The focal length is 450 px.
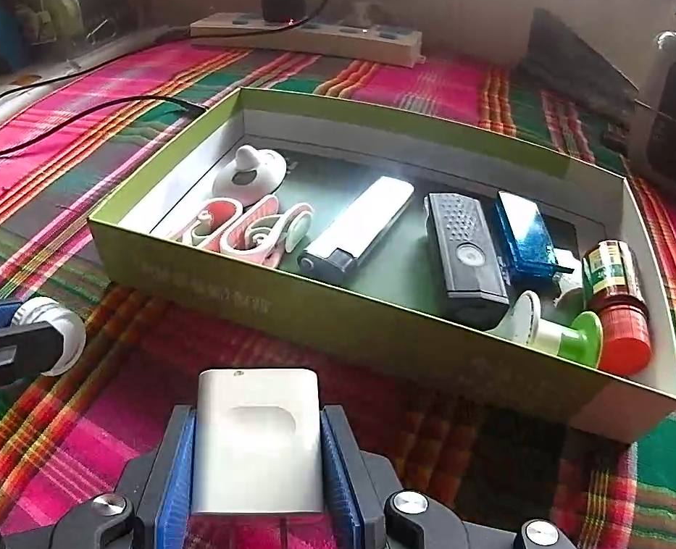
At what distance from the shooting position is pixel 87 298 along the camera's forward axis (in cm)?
17.7

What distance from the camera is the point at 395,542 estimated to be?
0.071 meters

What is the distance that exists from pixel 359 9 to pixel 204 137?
0.314m

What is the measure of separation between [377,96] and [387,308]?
0.250 meters

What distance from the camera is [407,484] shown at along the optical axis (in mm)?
134

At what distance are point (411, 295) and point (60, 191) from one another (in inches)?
8.53

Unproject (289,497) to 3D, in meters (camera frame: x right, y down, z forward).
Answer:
(-0.010, 0.052, 0.095)

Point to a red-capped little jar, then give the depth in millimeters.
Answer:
(619, 299), 162 millimeters

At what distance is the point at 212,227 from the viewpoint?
0.635 feet

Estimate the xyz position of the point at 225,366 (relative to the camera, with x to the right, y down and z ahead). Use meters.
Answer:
(-0.041, 0.034, 0.160)

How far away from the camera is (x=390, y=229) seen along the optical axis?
0.722 feet

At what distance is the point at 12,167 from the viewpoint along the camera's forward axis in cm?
25.8

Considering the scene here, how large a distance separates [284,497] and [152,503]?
34 mm

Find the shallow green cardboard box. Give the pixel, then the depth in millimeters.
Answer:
[372, 328], 148 millimeters

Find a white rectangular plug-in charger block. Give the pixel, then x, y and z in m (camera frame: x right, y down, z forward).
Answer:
(258, 437), at (-0.019, 0.040, 0.104)

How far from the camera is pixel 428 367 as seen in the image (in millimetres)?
154

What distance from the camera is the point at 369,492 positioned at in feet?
0.261

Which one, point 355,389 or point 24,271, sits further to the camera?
point 24,271

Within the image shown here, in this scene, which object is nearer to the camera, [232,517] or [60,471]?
[232,517]

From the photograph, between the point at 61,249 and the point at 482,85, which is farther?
the point at 482,85
